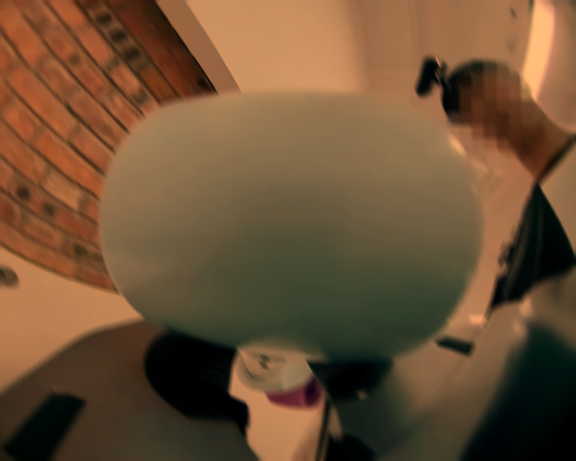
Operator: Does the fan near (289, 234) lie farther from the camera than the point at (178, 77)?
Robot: No
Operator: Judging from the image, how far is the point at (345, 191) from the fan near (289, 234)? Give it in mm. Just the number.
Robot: 17
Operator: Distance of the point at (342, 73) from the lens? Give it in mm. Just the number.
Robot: 759
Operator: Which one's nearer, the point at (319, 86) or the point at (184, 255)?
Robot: point at (184, 255)
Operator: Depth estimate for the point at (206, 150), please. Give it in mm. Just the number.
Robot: 40
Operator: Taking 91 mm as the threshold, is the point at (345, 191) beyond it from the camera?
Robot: No
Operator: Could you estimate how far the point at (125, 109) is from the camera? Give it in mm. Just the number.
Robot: 227
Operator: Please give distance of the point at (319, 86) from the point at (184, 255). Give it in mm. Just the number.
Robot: 907
